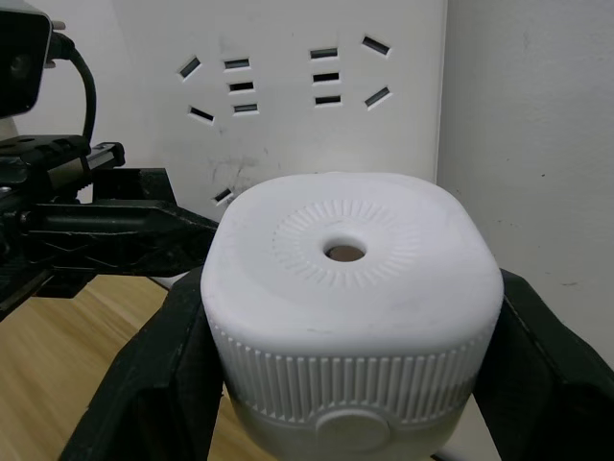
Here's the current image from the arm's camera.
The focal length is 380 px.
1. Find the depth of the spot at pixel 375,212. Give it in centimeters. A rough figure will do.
around 8 cm
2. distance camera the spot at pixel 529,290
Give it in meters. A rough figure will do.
around 0.07 m
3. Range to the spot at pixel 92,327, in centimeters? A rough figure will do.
around 40 cm
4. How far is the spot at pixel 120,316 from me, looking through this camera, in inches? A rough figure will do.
around 16 in
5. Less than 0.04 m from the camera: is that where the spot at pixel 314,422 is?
no
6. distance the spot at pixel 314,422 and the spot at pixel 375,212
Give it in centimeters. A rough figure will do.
around 4 cm
